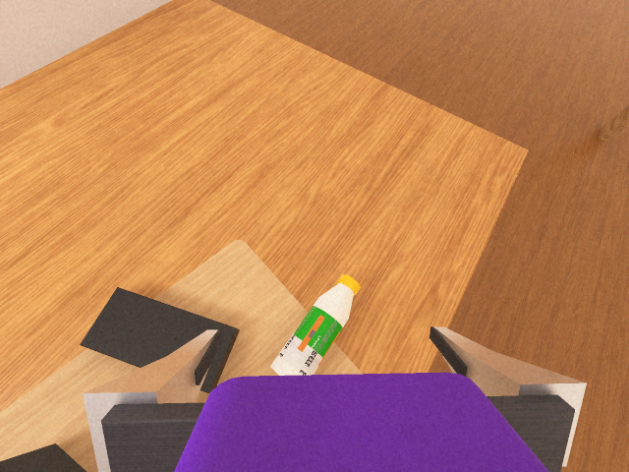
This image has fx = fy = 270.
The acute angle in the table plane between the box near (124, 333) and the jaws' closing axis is 18 degrees.
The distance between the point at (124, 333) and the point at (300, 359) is 21.8 cm.
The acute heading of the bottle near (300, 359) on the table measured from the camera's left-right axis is 55 degrees.
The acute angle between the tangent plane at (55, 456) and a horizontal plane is 90 degrees.
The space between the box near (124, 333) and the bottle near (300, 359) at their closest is 5.6 cm.
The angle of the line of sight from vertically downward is 26 degrees.
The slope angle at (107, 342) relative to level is 0 degrees.
